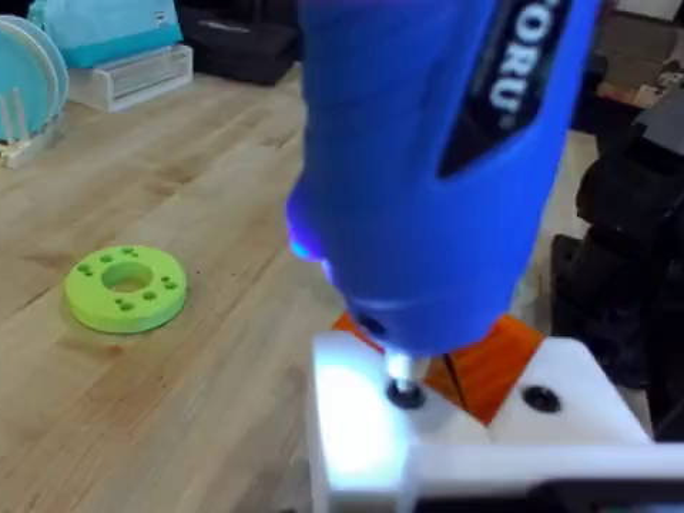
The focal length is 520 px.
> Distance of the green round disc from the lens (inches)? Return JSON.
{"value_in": 16.2}
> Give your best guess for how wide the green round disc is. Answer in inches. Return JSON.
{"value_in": 3.4}
